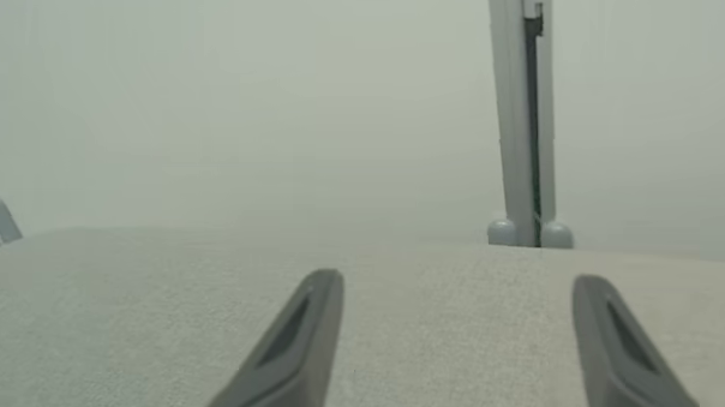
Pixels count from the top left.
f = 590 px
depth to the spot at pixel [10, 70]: 0.998 meters
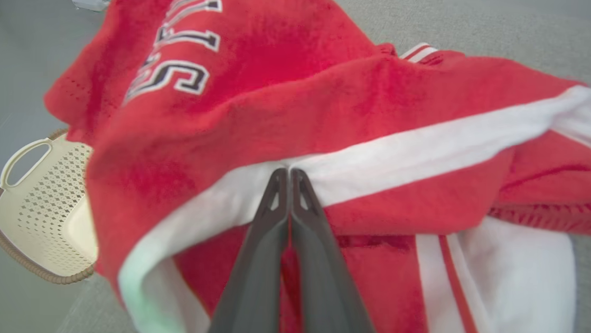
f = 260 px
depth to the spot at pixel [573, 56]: 0.188 meters
